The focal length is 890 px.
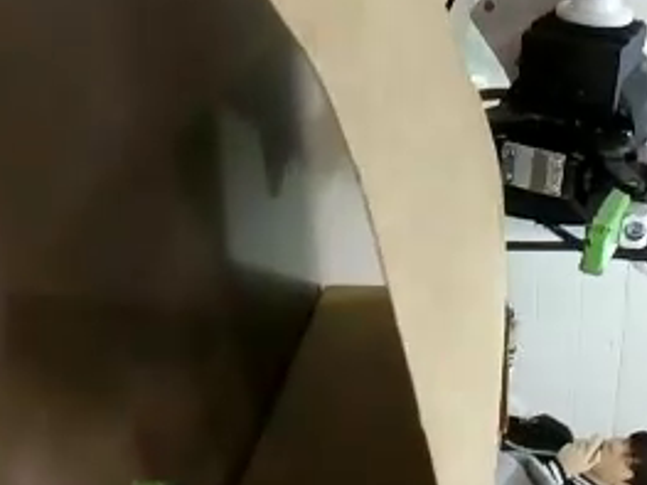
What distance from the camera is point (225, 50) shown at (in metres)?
0.280

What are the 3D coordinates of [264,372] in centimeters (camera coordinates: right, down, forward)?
(-2.2, 4.9, 33.2)

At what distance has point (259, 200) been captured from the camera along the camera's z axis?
1.048ft

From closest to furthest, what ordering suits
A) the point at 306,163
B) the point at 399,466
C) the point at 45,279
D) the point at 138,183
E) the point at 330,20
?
the point at 330,20 → the point at 45,279 → the point at 138,183 → the point at 399,466 → the point at 306,163

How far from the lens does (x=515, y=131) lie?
408 mm

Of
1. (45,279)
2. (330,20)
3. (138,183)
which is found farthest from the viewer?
(138,183)

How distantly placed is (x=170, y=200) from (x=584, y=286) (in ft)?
11.491

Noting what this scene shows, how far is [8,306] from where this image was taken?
16.6cm

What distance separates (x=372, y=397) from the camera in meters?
0.325

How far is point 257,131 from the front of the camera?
31.7 centimetres

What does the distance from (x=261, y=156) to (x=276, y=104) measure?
0.028 meters

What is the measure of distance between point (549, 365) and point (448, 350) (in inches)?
146.87

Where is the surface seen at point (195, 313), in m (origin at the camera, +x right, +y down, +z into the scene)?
(-0.038, 0.021, 0.263)

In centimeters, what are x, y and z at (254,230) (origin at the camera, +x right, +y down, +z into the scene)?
(-2.5, -0.4, 31.6)

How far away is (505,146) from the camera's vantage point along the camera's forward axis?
1.329ft

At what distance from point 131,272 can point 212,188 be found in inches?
2.44

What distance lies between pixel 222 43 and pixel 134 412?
0.395 ft

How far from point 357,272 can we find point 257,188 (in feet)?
0.605

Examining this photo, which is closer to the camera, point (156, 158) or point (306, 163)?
point (156, 158)

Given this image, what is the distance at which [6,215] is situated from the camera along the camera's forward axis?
0.535 feet

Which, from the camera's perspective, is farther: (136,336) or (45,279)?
(136,336)

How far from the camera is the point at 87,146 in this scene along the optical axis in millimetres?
195

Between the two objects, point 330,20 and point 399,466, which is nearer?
point 330,20
